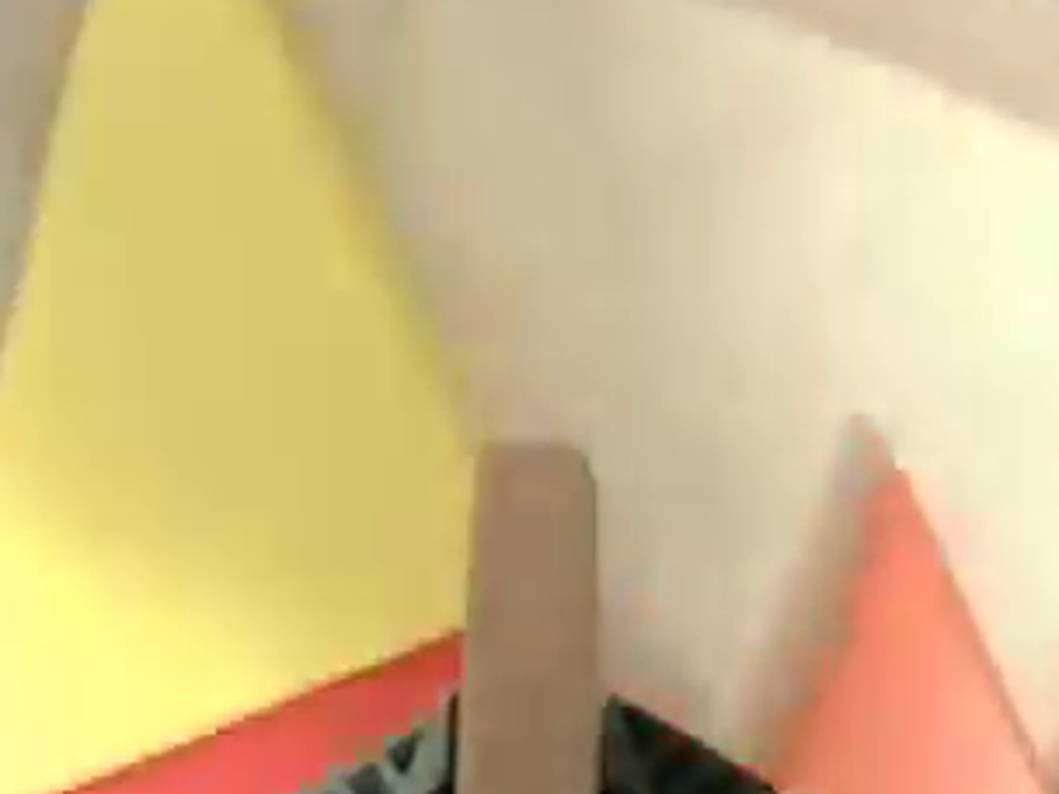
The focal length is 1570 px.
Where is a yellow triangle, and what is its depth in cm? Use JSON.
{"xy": [217, 496], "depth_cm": 13.4}
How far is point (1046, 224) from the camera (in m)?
0.12
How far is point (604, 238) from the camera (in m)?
0.12
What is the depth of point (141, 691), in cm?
14.0
